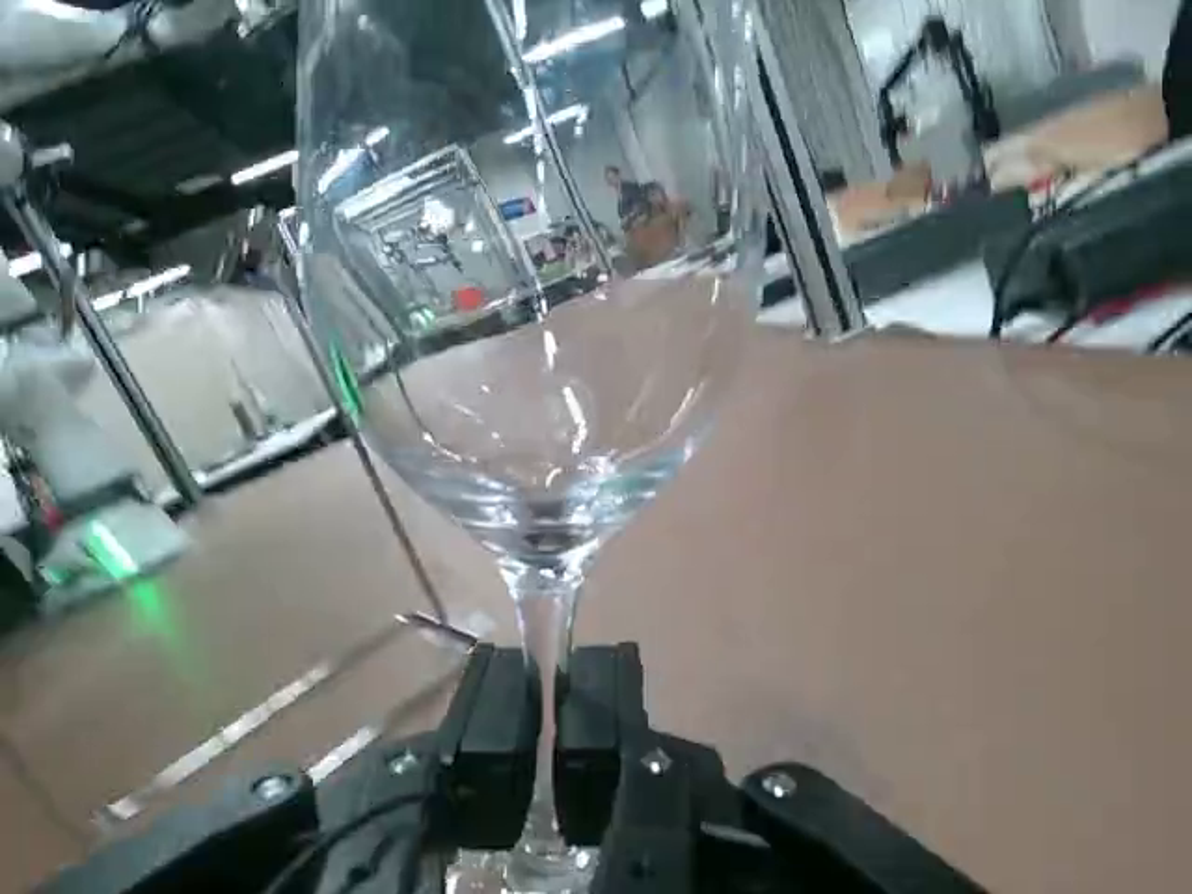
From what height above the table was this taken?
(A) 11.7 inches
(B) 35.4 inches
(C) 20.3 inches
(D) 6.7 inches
(D)
